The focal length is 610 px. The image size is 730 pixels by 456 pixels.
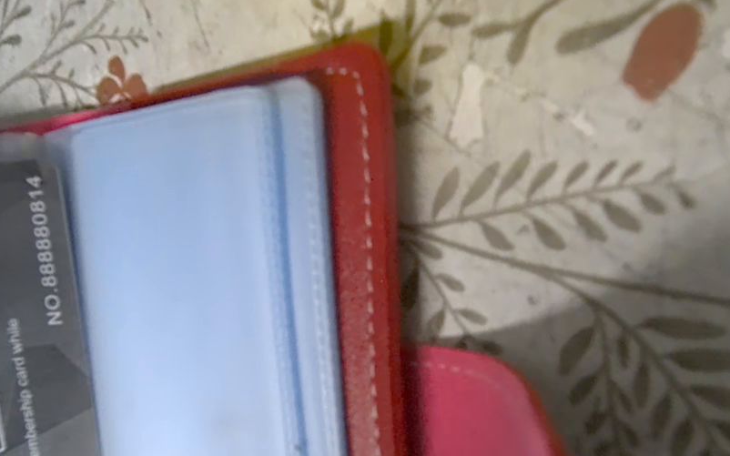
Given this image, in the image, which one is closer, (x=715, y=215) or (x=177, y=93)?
(x=715, y=215)

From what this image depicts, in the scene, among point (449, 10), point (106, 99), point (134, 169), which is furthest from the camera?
point (106, 99)

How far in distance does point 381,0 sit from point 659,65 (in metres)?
0.042

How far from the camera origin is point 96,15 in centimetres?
13.6

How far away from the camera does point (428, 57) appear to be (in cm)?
9.3

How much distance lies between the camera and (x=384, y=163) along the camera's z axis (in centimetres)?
8.8

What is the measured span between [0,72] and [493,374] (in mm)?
135

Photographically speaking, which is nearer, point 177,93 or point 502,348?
point 502,348

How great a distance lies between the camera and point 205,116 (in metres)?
0.101

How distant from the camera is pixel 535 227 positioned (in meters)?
0.083

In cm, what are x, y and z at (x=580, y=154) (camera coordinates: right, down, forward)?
(2.8, -0.9, 8.0)

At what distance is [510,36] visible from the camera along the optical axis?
3.36 inches

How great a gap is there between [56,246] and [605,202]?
0.102m

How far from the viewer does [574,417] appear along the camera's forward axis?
0.260 feet

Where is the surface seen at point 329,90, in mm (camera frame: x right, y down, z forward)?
(-5, -18, 93)

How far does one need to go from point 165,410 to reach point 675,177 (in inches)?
3.54

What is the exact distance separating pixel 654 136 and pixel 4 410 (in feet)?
0.418

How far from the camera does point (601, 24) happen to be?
78mm

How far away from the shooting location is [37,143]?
0.130 meters

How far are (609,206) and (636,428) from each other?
27 millimetres

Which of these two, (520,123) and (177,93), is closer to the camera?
(520,123)

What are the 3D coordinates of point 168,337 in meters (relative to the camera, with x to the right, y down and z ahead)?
(-0.033, 0.018, 0.109)

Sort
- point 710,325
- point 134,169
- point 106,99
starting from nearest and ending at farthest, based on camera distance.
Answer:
point 710,325, point 134,169, point 106,99
